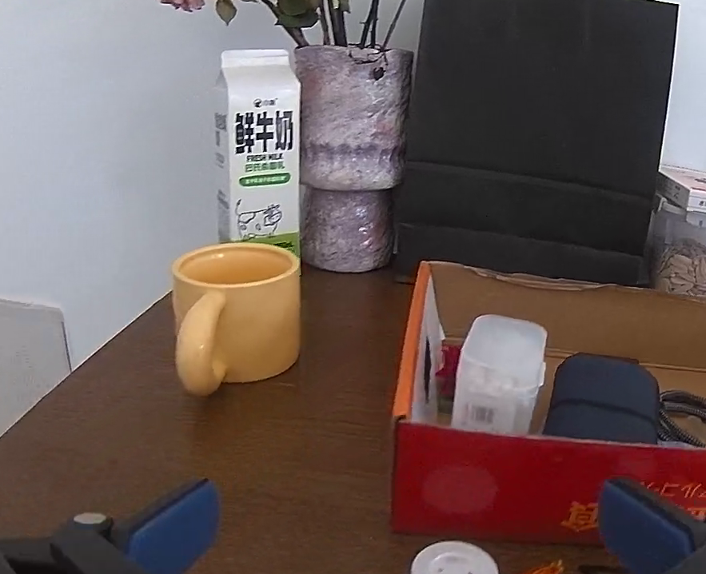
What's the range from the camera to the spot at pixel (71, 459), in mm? 331 millimeters.
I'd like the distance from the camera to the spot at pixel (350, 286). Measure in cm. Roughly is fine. 61 centimeters.
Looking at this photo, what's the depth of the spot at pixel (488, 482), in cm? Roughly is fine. 26 centimeters.
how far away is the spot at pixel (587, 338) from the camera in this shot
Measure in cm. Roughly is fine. 46 centimeters.
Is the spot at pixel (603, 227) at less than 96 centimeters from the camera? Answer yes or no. Yes.
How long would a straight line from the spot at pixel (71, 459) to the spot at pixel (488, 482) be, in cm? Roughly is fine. 25 centimeters.
